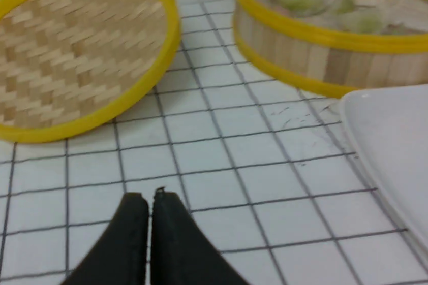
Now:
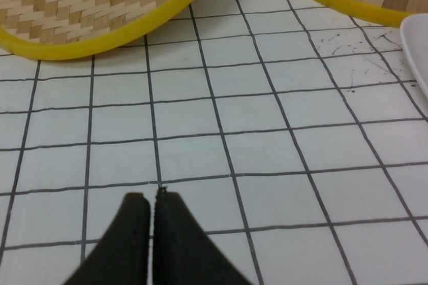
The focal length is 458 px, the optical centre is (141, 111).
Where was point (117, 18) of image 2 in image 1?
[86, 100]
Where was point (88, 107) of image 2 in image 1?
[64, 188]
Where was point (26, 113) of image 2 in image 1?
[5, 197]
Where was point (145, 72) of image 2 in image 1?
[115, 151]
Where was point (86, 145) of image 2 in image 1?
[64, 228]
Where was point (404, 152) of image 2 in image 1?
[348, 221]
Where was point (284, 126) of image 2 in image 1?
[244, 202]
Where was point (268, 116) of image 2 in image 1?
[229, 191]
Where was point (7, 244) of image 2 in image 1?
out of view
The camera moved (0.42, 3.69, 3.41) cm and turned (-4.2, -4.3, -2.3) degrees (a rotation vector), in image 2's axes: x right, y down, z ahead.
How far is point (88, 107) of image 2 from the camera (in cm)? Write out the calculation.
Same point in image 1: (64, 188)
Lens distortion: small
With the camera's turn undone = (64, 188) rotated by (4.2, 4.3, 2.3) degrees = (97, 151)
Parallax in y = 151 - 107 = 44 px
Pixels from centre = 151 - 111 = 40 px
Depth = (focal length × move down - pixels from centre × move ahead) / parallax = (458 × 3.69 - 40 × 3.41) / 44 = (1690.02 - 136.4) / 44 = 1553.62 / 44 = 35.3 cm
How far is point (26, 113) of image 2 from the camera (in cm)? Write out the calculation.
Same point in image 1: (5, 197)
Lens distortion: small
With the camera's turn undone = (5, 197) rotated by (4.2, 4.3, 2.3) degrees = (40, 157)
Parallax in y = 157 - 113 = 44 px
Pixels from centre = 157 - 111 = 46 px
Depth = (focal length × move down - pixels from centre × move ahead) / parallax = (458 × 3.69 - 46 × 3.41) / 44 = (1690.02 - 156.86) / 44 = 1533.16 / 44 = 34.8 cm
